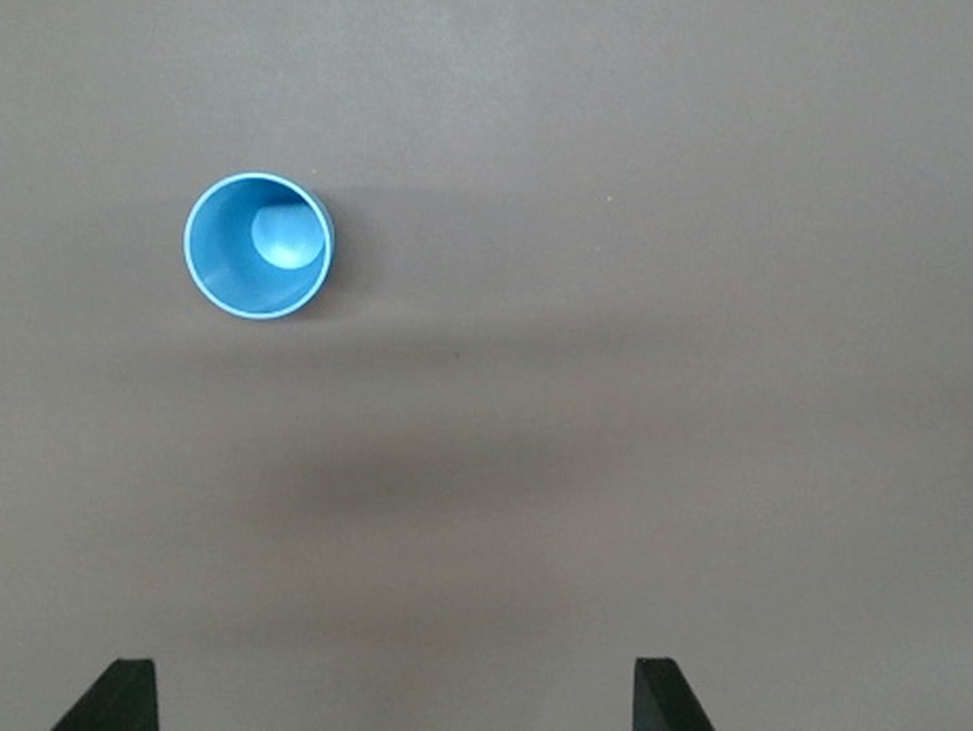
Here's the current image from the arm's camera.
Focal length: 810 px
Query: Relative to where the hand is now, is the blue cup left or right?
Result: left
Query: the depth at the blue cup?
Result: about 540mm
